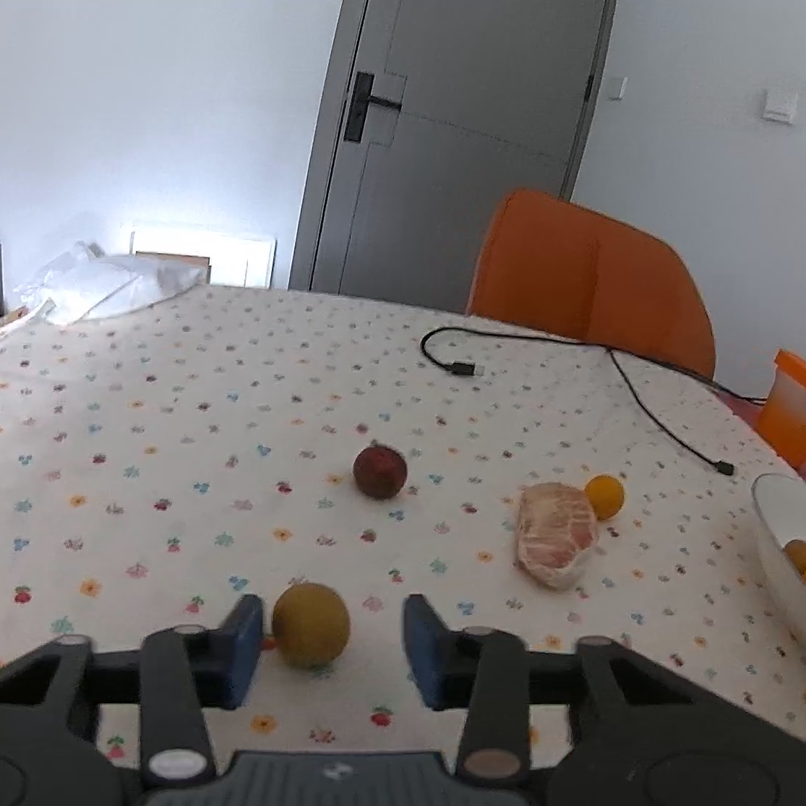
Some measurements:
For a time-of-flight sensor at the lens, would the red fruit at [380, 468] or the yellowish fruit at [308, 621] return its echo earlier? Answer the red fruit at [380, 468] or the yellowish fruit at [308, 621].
the yellowish fruit
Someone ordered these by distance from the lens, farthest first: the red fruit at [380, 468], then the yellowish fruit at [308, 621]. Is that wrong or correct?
correct
